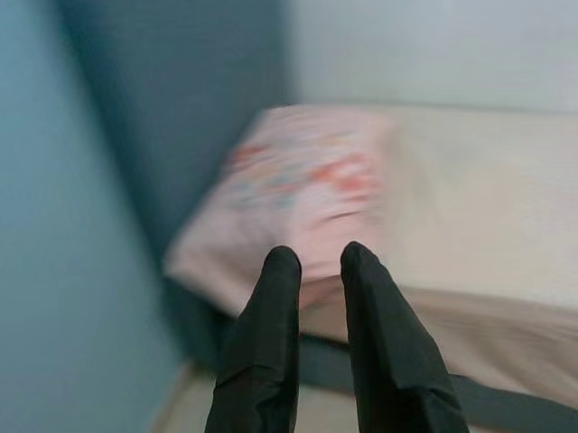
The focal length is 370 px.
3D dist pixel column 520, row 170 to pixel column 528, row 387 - 50 centimetres
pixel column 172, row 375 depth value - 85 centimetres
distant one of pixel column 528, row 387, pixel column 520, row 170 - pixel column 520, row 170
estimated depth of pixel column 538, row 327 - 59 centimetres
